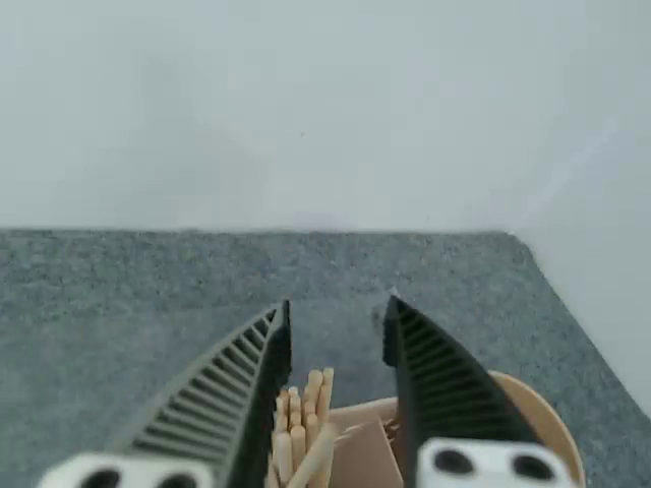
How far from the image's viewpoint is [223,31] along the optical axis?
33.4 cm

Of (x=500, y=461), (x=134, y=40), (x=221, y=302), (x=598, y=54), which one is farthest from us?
(x=598, y=54)

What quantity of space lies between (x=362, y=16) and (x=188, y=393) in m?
0.346

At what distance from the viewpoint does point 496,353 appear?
531 millimetres

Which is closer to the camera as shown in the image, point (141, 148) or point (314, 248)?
point (141, 148)

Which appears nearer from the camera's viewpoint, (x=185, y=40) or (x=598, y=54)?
(x=185, y=40)

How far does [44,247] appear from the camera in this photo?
37.1 cm

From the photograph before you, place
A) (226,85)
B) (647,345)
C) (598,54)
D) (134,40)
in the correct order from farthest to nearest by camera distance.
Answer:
(647,345)
(598,54)
(226,85)
(134,40)

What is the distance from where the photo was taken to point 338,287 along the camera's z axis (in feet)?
1.596

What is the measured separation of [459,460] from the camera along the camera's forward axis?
0.243 ft

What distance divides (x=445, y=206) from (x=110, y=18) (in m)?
0.445

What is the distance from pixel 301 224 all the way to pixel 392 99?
0.576 ft

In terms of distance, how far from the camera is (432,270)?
22.75 inches

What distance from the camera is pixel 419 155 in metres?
0.512

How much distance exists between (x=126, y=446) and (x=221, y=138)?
354mm

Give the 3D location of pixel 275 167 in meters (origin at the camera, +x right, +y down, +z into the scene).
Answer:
(-0.048, -0.077, 0.452)

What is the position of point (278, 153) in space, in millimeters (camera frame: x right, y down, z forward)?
(-44, -89, 438)

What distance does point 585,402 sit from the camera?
55.0cm

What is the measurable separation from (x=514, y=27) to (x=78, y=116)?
38.3cm

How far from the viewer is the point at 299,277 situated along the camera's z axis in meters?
0.471

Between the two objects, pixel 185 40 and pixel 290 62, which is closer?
pixel 185 40

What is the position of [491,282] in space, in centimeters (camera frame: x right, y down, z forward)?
(22.5, 4.9, 61.7)

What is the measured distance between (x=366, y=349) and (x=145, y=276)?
215 mm
